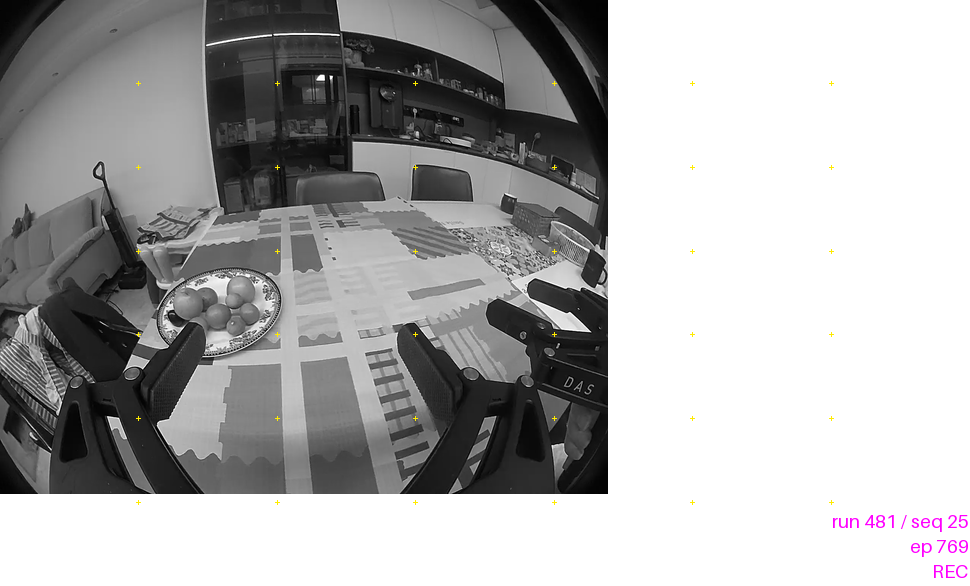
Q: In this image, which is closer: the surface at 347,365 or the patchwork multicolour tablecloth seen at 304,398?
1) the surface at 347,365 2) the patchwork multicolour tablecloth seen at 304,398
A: 2
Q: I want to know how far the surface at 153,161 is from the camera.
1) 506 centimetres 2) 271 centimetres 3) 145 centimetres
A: 3
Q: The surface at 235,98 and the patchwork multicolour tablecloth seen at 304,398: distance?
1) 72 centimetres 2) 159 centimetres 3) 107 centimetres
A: 2
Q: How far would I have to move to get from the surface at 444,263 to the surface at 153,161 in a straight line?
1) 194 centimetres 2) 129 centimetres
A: 1
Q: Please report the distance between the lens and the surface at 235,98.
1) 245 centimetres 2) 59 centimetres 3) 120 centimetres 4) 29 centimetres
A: 3
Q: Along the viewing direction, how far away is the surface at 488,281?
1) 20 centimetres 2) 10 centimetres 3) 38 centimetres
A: 3
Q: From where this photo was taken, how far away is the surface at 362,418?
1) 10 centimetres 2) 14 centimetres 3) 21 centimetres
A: 3
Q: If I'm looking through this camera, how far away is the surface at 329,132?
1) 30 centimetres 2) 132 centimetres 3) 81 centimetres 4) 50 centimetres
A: 2
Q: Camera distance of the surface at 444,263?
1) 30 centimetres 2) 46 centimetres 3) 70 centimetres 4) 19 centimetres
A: 2
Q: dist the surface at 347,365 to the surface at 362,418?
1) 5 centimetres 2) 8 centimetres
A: 2
